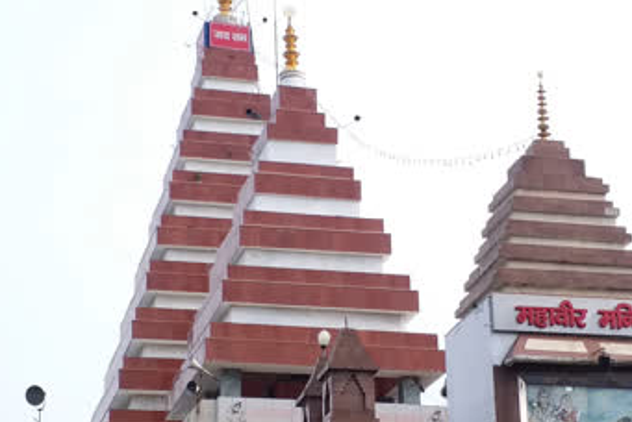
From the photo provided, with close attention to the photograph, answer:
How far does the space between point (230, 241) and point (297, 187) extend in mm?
2673

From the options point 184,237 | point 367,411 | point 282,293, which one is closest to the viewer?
point 367,411

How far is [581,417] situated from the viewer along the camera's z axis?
94.6ft

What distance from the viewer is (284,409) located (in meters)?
41.6

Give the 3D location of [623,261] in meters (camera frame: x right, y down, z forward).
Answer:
(6.60, 1.09, 31.61)

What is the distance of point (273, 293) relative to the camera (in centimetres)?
4375

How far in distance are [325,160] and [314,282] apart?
15.9 feet

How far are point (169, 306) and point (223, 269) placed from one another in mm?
5890

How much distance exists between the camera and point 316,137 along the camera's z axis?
156 feet

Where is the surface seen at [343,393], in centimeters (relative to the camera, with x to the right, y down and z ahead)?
(53, 348, 2821)

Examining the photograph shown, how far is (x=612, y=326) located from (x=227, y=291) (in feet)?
53.3

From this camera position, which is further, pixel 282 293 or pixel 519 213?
pixel 282 293

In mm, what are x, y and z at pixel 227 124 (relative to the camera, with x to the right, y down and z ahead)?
(-3301, -3194, 55703)

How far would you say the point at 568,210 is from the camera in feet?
107

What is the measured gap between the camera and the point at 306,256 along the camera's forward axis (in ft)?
148

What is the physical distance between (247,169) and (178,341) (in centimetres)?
766

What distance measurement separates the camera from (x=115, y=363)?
53.9 meters

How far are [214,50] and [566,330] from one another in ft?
101

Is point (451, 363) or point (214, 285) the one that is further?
point (214, 285)

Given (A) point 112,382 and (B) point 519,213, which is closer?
(B) point 519,213

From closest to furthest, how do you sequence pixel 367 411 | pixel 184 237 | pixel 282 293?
pixel 367 411 < pixel 282 293 < pixel 184 237

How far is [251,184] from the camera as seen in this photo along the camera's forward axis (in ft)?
152

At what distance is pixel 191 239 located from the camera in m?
52.1
